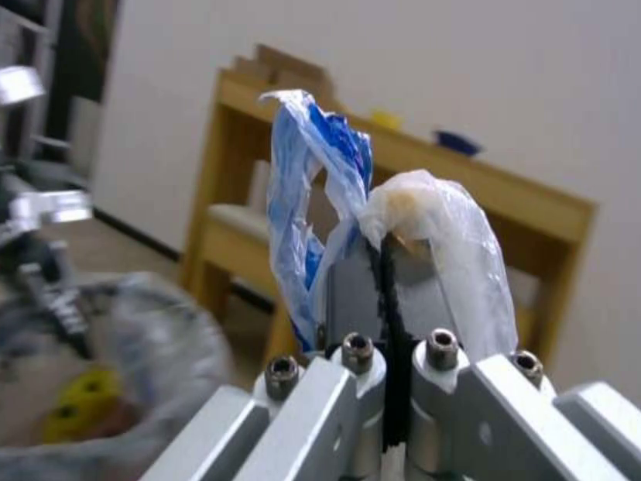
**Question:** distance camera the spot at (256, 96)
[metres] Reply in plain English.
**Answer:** The distance between the camera and the spot at (256, 96) comes out to 1.42 metres.

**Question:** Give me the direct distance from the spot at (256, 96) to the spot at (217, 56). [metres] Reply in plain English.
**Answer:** The vector from the spot at (256, 96) to the spot at (217, 56) has a length of 0.69 metres.

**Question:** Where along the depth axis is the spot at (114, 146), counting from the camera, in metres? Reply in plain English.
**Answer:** Relative to the camera, the spot at (114, 146) sits at a depth of 2.20 metres.

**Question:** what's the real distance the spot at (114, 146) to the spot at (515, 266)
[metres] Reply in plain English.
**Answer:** The vector from the spot at (114, 146) to the spot at (515, 266) has a length of 2.12 metres.

